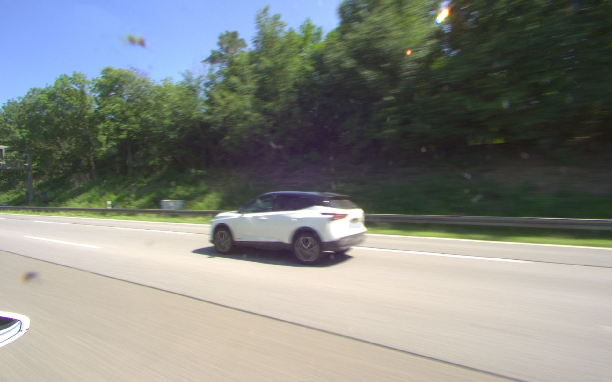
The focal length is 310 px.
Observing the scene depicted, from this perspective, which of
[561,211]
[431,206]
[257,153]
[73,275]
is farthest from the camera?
[257,153]

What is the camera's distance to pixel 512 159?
17.3 meters

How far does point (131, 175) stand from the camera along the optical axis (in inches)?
1581

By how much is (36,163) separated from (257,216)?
6362cm

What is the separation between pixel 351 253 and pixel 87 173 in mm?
53856

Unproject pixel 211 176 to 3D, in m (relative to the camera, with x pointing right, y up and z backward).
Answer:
(-9.21, 1.87, -30.48)

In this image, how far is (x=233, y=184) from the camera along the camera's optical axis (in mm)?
27542

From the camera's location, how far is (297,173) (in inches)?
993

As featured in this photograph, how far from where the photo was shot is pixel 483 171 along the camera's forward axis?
17446mm

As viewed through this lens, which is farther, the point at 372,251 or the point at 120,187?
the point at 120,187

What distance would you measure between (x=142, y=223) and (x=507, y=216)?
18.9 metres

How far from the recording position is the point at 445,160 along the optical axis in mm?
19081

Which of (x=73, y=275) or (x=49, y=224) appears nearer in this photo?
(x=73, y=275)

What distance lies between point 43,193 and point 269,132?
3752cm

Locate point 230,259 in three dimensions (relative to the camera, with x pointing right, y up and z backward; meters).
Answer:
(-1.86, -1.47, -7.66)

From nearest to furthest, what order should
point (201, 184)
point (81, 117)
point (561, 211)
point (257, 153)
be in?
1. point (561, 211)
2. point (201, 184)
3. point (257, 153)
4. point (81, 117)

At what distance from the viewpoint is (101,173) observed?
148ft

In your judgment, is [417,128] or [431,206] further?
[417,128]

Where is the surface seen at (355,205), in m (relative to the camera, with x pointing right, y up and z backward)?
(1.04, -0.18, -6.56)

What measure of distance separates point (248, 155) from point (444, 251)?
1115 inches

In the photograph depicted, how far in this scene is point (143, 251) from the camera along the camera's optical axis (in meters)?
8.71

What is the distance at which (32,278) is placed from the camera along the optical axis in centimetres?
591

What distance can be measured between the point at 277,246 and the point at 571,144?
1678cm
